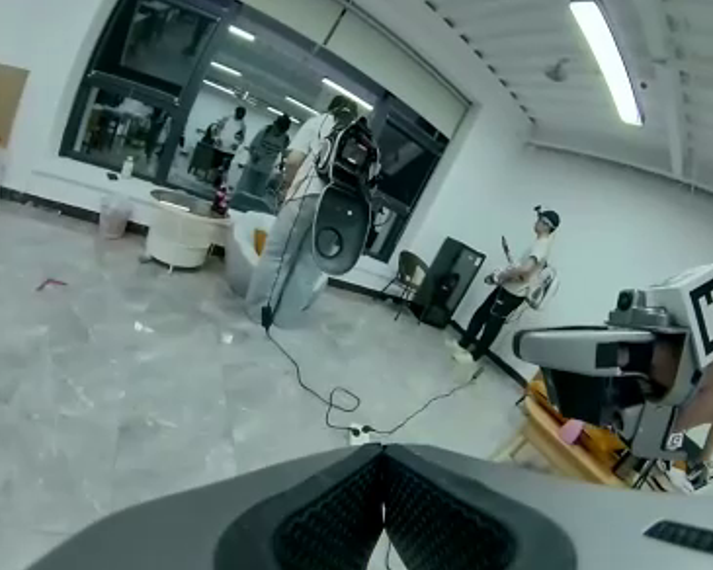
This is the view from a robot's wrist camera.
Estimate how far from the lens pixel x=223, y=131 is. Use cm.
242.3 centimeters
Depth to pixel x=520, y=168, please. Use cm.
329.1 centimeters
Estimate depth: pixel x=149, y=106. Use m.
2.017 meters
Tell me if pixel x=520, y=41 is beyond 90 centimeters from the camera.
Yep
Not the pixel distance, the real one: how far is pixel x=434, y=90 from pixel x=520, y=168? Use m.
1.443 meters
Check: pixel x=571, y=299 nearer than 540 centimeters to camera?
Yep
